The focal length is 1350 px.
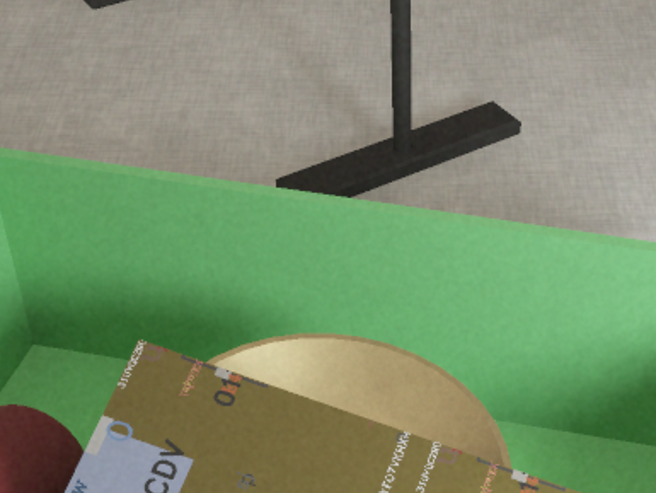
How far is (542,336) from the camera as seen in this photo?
2.020 feet

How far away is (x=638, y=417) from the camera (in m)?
0.63

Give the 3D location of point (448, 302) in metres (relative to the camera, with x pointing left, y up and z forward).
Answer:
(-0.055, -0.026, 0.620)

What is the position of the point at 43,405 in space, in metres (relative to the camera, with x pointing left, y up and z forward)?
(0.138, -0.078, 0.682)

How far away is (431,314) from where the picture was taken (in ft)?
2.06

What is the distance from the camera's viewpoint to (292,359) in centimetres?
56.4

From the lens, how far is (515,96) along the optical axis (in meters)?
0.90

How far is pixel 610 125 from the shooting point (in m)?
0.87

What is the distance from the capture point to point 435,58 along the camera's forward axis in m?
0.94

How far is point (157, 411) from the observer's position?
1.594 ft

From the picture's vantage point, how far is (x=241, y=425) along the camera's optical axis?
0.48 meters
